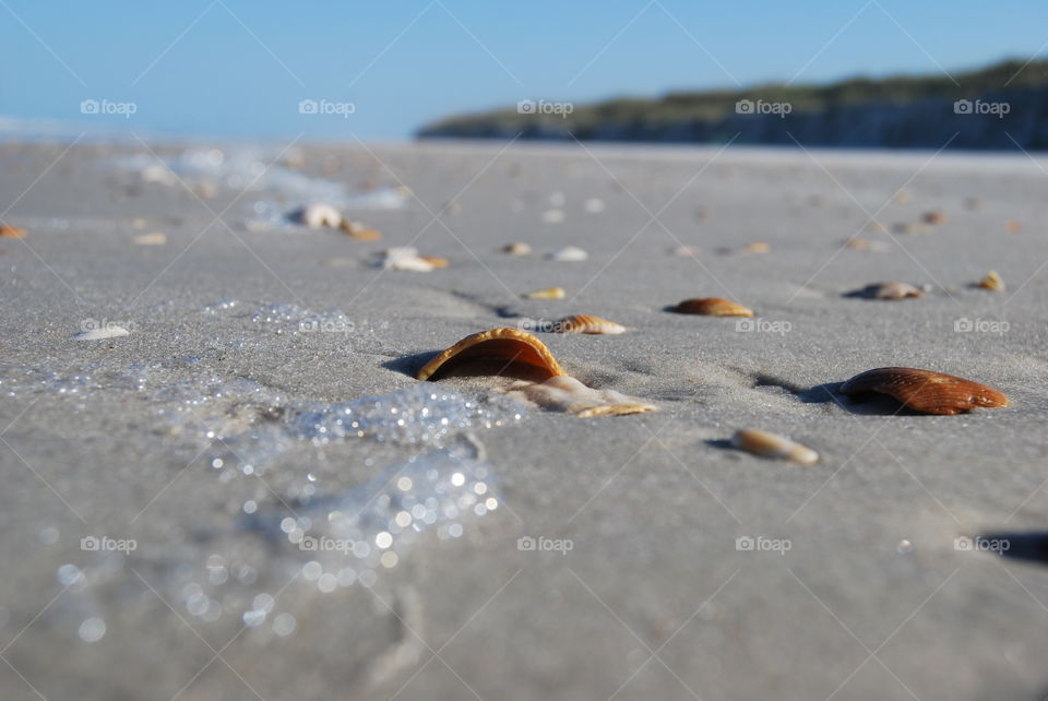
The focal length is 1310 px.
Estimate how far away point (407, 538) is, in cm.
30.9
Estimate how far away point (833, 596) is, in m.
0.29
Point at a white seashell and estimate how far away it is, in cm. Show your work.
Position in the image: (576, 397)
Endpoints: (510, 388), (654, 410)
Apparent size = sqrt((654 - 510)**2 + (410 - 388)**2) = 146 px
True size ~ 4.3 cm
Depth = focal length * true size / apparent size = 1310 * 4.3 / 146 = 38.6 cm
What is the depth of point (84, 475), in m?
0.33
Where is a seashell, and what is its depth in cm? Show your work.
Position in the image: (926, 390)
Endpoints: (841, 385), (1007, 401)
Apparent size = sqrt((1007 - 841)**2 + (401 - 385)**2) = 167 px
True size ~ 5.1 cm
Depth = focal length * true size / apparent size = 1310 * 5.1 / 167 = 40.0 cm
